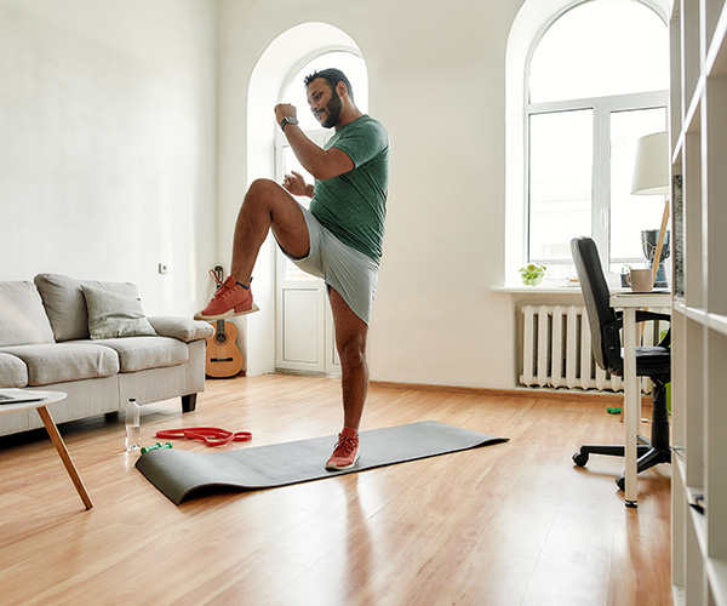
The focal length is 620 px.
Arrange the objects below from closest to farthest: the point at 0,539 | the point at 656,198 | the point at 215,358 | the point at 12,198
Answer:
the point at 0,539 < the point at 12,198 < the point at 656,198 < the point at 215,358

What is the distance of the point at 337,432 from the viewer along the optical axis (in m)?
3.17

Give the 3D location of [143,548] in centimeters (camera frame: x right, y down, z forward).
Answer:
(-59, 66, 167)

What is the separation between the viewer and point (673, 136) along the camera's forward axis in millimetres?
1337

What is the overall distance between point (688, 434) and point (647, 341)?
3.20m

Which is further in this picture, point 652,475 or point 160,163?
point 160,163

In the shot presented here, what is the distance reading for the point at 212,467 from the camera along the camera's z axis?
2.39 metres

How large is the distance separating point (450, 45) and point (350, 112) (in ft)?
8.06

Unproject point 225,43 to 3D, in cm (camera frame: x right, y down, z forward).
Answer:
(-120, -227, 543)

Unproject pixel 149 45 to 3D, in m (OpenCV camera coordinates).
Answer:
(-1.60, -1.93, 4.66)

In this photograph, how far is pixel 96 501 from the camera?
2.07 metres

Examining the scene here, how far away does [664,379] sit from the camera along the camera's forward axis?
2.35m

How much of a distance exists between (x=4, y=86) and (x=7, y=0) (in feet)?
1.66

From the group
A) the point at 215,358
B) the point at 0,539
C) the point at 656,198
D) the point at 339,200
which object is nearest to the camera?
the point at 0,539

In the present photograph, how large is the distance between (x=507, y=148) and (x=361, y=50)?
1426mm

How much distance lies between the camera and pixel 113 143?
14.2 ft

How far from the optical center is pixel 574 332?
4.14 metres

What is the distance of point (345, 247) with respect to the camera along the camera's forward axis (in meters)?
2.34

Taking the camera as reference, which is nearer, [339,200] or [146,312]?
[339,200]

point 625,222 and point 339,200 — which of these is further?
point 625,222

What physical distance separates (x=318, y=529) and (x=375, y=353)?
2980 mm

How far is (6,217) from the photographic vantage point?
3611 millimetres

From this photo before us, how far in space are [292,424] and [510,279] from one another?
2.06m
